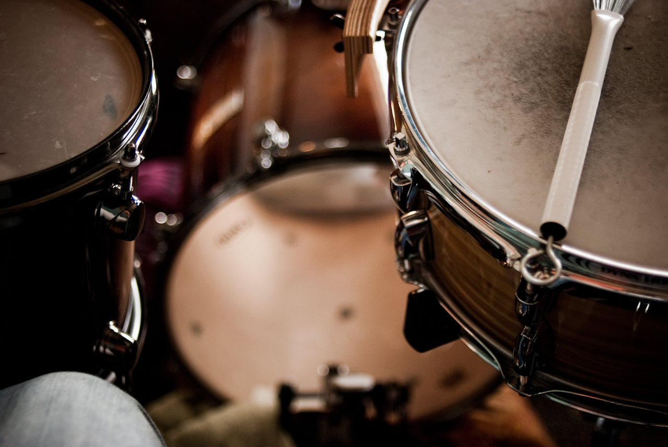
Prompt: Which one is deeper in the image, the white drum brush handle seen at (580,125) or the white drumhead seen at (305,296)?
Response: The white drumhead.

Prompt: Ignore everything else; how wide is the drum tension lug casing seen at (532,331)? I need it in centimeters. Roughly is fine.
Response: 2 centimeters.

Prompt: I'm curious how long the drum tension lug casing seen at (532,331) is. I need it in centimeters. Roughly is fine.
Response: 7 centimeters.

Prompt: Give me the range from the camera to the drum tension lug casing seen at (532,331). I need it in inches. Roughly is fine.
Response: 25 inches.

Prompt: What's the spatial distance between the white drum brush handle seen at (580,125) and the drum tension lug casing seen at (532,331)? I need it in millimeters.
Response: 145 millimeters.

